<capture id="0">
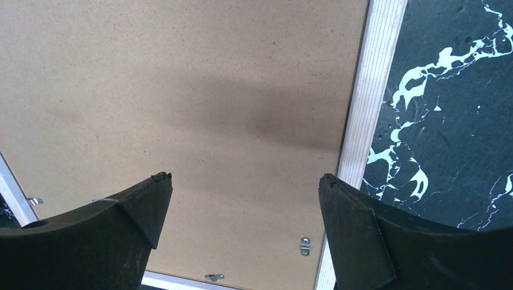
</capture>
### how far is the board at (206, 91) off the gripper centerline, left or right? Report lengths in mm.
Approximately 27 mm left.

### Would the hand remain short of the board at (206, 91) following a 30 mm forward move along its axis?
yes

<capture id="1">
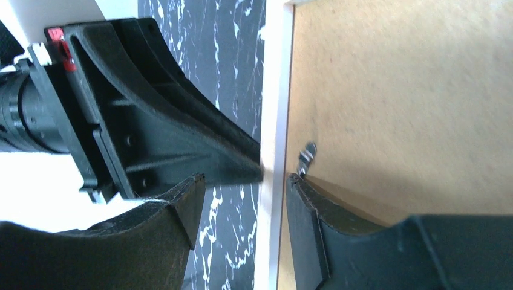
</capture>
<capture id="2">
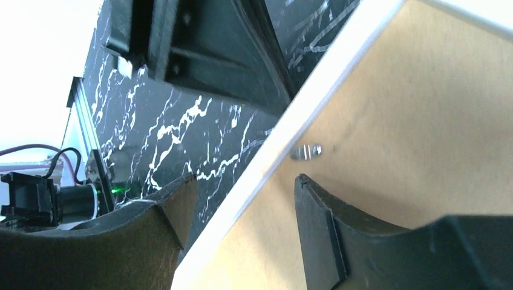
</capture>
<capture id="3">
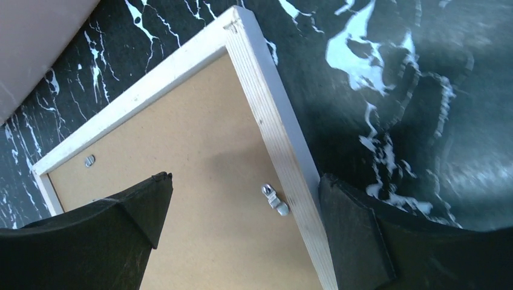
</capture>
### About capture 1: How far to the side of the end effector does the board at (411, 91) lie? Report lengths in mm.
I'd say 65 mm right.

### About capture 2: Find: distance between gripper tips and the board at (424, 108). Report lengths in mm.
97 mm in a straight line.

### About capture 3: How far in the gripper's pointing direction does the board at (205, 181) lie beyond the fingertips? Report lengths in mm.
22 mm along the approach axis.

